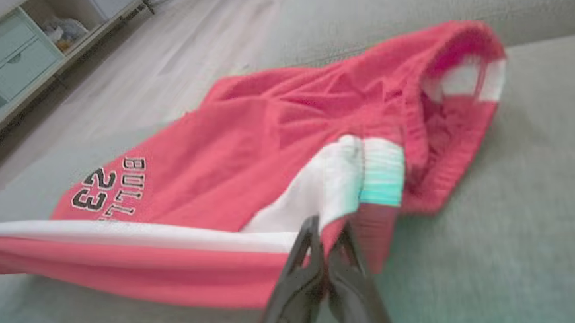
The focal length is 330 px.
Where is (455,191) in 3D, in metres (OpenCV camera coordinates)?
(0.084, 0.015, 0.155)

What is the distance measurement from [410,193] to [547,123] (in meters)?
0.091

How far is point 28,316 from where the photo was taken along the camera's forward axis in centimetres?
22.9

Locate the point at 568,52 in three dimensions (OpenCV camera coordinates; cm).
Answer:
(19.0, -7.5, 20.7)

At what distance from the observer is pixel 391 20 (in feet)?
1.327

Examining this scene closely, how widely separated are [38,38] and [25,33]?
2.41 inches

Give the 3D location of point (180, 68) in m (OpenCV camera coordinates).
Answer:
(-0.509, -0.440, 1.686)

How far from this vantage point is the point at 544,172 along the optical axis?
0.469 feet

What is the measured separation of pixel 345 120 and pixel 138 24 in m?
3.030

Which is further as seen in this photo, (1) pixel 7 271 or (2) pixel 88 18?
(2) pixel 88 18

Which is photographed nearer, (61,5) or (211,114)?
(211,114)

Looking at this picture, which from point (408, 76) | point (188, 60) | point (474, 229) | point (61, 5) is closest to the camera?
point (474, 229)

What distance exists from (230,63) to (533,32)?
1.272 meters

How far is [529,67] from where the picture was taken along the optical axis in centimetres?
20.9

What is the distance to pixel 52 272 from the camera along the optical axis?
19.8cm

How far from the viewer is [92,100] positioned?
6.249ft

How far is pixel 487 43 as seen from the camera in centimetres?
15.5

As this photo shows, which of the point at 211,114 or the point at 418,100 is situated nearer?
the point at 418,100

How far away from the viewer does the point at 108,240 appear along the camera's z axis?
0.549 feet

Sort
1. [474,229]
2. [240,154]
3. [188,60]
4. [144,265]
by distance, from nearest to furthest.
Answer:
1. [474,229]
2. [144,265]
3. [240,154]
4. [188,60]

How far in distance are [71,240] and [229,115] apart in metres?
0.116

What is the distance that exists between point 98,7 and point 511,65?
8.999 feet

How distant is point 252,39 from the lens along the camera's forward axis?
1578 millimetres
